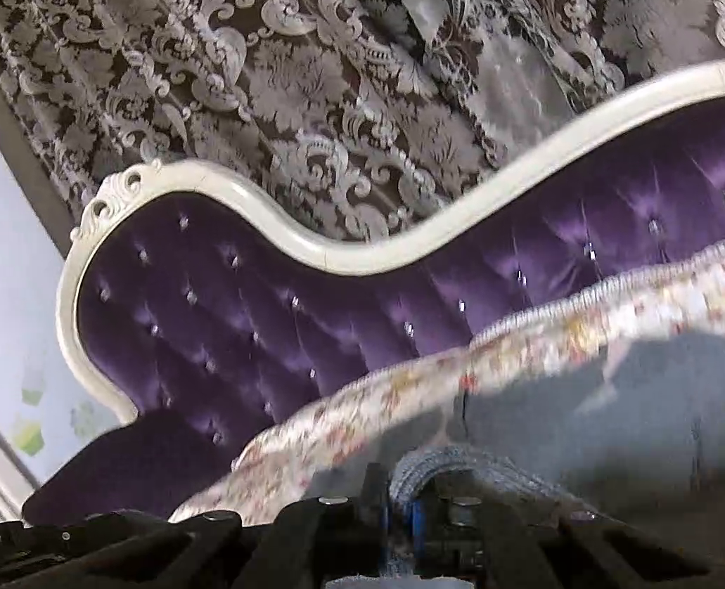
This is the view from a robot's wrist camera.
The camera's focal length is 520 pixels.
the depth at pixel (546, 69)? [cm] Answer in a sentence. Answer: Pixel (546, 69) is at a depth of 53.6 centimeters.
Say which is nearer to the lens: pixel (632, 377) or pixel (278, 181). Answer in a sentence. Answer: Between pixel (278, 181) and pixel (632, 377), the nearer to the camera turns out to be pixel (632, 377).
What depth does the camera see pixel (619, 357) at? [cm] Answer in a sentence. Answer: Measured from the camera, pixel (619, 357) is 42.0 centimeters away.
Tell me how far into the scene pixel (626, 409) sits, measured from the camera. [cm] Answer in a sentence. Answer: The picture puts pixel (626, 409) at a depth of 35.3 centimeters.
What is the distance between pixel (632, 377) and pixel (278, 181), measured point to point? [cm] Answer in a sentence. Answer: Measured point to point, pixel (632, 377) and pixel (278, 181) are 62.5 centimeters apart.
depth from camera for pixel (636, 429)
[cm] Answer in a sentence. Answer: The depth at pixel (636, 429) is 32.3 centimeters.
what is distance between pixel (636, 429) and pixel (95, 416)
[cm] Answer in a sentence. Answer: Going straight from pixel (636, 429) to pixel (95, 416) covers 97.6 centimeters.
